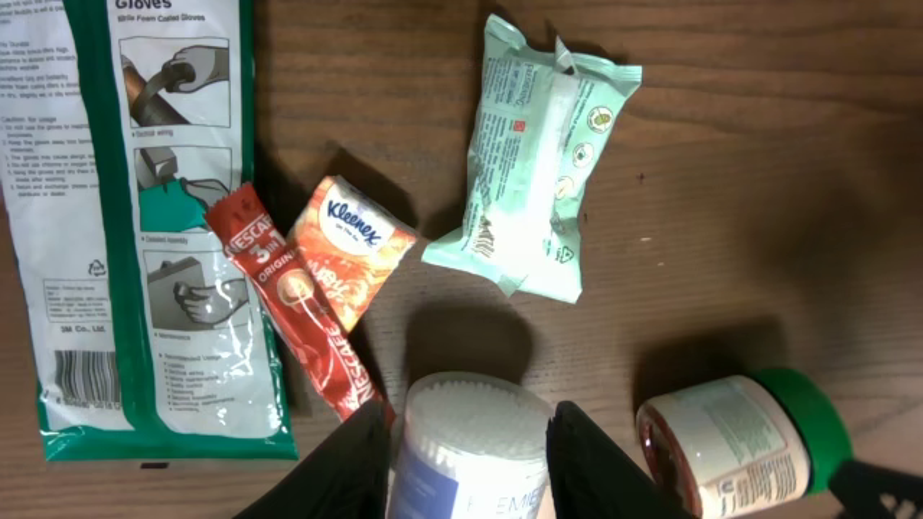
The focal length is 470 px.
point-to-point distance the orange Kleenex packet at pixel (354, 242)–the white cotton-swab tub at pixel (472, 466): 4.5 inches.
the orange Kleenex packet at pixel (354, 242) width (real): 2.0 inches.
